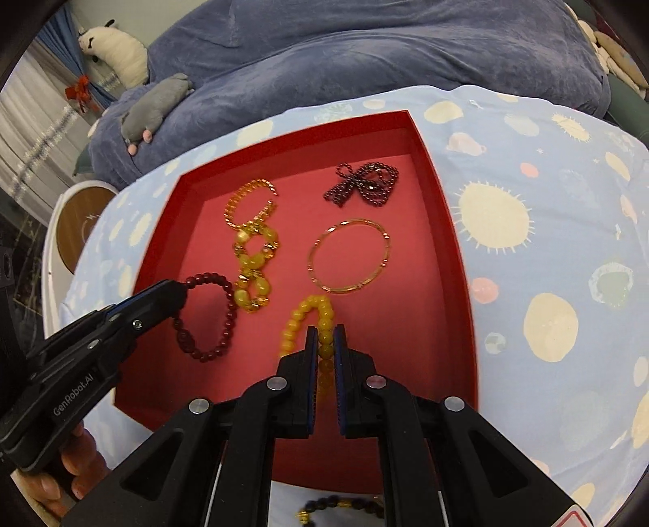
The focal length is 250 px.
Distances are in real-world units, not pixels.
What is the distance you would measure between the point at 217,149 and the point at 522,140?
410mm

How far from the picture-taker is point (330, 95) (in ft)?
1.95

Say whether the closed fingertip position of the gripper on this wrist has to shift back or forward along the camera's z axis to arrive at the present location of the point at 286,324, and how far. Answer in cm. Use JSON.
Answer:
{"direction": "forward", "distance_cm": 4.0}

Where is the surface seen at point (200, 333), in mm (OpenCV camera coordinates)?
(-105, 51, 188)

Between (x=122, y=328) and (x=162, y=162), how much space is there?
102.9cm

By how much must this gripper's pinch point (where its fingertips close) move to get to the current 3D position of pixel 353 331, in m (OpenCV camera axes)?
(0.016, 0.000, 0.024)

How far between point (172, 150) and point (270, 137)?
30.07 inches

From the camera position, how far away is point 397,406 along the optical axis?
0.217 ft

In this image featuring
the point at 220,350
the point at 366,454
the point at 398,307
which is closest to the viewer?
the point at 366,454

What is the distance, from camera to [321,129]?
7.44 inches

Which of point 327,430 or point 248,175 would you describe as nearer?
point 327,430

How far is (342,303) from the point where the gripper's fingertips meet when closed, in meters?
0.04

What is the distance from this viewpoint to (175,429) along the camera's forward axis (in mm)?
52

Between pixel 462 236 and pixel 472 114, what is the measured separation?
0.569 ft

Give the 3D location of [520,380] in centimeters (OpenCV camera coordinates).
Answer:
(11.5, 6.4, 10.5)

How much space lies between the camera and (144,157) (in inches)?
30.96

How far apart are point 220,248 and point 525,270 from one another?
0.831 feet

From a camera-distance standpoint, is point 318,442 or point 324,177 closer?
point 318,442

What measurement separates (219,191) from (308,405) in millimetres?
253

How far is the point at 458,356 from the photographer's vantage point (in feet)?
0.35

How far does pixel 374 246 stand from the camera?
0.17 metres

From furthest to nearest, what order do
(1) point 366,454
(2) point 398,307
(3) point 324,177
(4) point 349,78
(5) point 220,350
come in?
(4) point 349,78, (3) point 324,177, (5) point 220,350, (2) point 398,307, (1) point 366,454

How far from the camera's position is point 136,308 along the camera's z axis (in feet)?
0.34

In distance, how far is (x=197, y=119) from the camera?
68.5 cm

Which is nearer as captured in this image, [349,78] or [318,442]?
[318,442]

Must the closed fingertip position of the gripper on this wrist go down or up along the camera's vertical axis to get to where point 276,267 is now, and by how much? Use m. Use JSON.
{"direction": "up", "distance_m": 0.040}

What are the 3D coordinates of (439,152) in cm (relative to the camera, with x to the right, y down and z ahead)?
(10.4, -11.0, 19.4)
